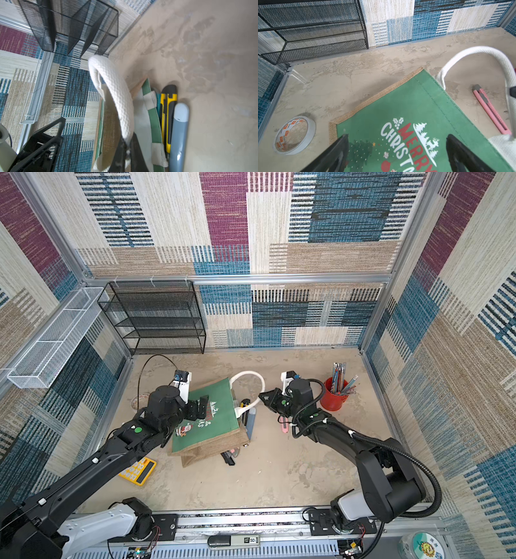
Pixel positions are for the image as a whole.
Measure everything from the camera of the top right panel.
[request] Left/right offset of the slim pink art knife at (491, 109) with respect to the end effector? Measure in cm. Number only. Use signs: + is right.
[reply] +30
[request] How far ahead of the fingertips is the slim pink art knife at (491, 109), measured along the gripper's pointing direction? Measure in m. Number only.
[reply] 0.19
